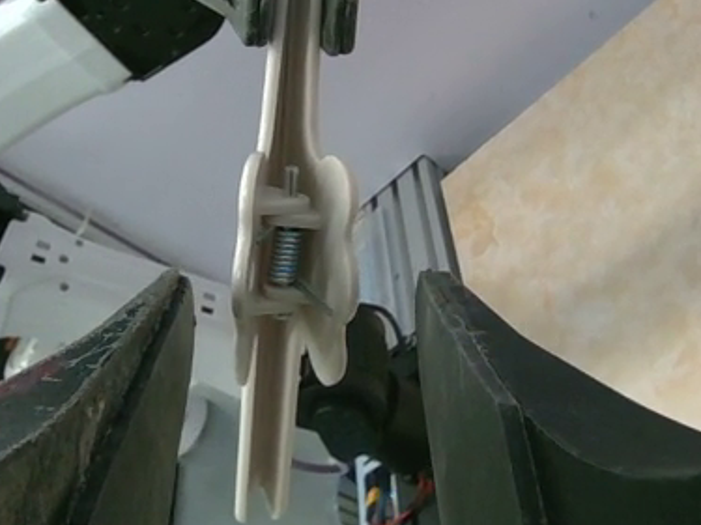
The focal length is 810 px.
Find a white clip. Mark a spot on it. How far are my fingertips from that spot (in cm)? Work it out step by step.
Where the fingertips would meet: at (309, 285), depth ~ 14.9 cm
White clip: at (294, 266), depth ~ 15.5 cm
Forward = object depth - fingertip depth = 15.5 - 14.9 = 0.6 cm
Right of the fingertips ~ -0.3 cm
Down from the fingertips ~ -0.3 cm
Total distance = sqrt(forward**2 + right**2 + down**2) = sqrt(0.6**2 + (-0.3)**2 + (-0.3)**2) = 0.7 cm
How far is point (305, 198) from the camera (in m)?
0.15
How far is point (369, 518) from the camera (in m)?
0.60
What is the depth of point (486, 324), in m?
0.11
